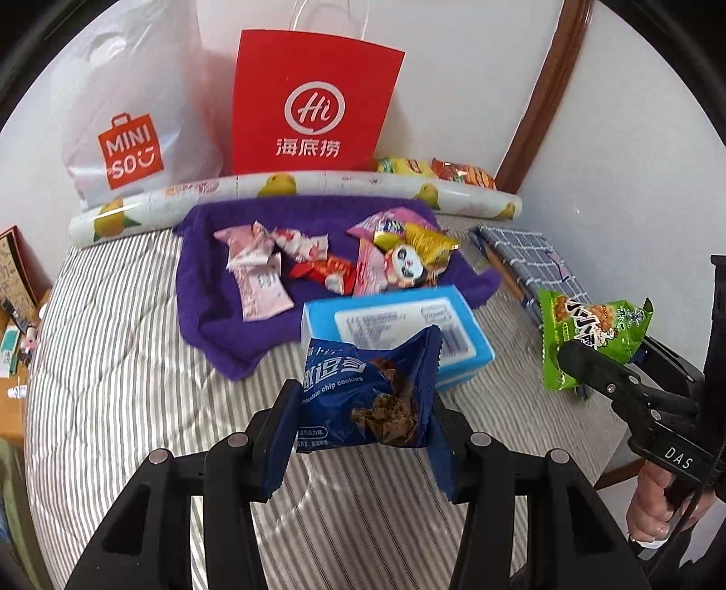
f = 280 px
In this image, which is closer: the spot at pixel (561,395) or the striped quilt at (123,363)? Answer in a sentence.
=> It's the striped quilt at (123,363).
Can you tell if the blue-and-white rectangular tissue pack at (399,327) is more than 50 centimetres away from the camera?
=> no
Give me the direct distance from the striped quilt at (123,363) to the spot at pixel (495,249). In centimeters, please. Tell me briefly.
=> Roughly 53.2 centimetres.
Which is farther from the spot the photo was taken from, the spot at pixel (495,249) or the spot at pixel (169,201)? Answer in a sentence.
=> The spot at pixel (495,249) lies farther out.
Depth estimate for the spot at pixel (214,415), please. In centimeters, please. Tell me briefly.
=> Depth: 19.8 centimetres.
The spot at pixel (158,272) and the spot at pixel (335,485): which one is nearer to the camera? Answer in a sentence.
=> Pretty sure it's the spot at pixel (335,485).
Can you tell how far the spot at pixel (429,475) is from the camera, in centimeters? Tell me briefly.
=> 20.8 centimetres, roughly.
